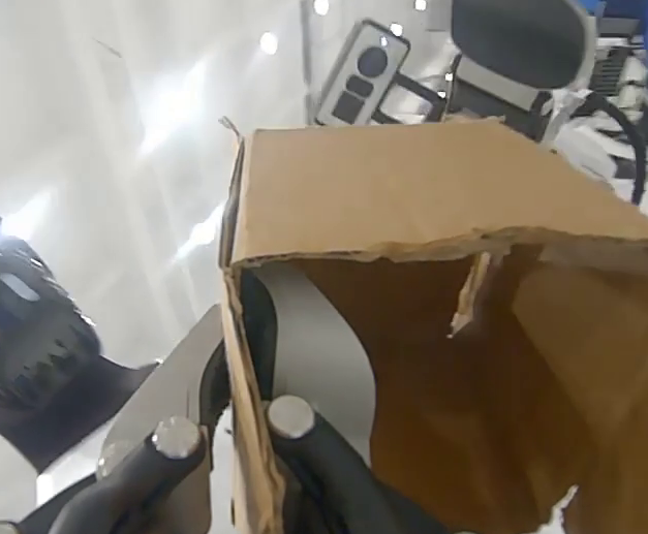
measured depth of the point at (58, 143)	357.3 centimeters
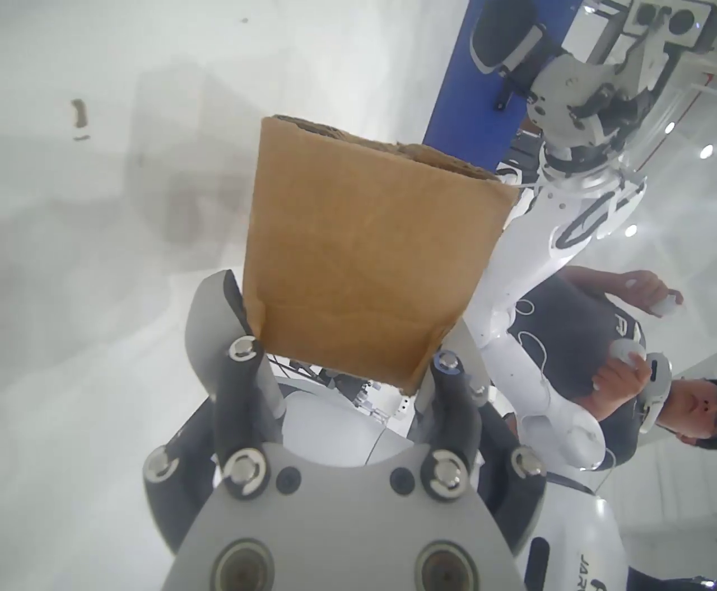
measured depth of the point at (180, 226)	12.6 centimeters
